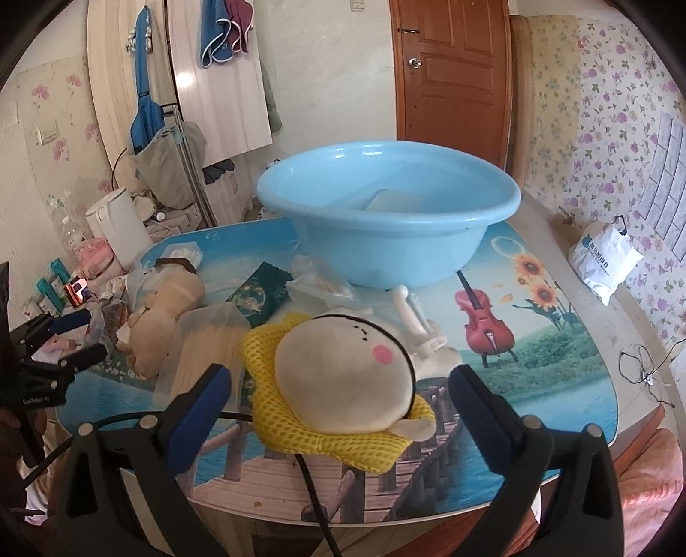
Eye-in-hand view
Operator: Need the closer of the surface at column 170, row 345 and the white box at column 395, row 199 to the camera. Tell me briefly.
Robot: Pretty sure it's the surface at column 170, row 345.
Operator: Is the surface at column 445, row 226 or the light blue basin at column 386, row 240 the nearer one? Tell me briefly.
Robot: the surface at column 445, row 226
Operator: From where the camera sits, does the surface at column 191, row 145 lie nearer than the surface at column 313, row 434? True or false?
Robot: False
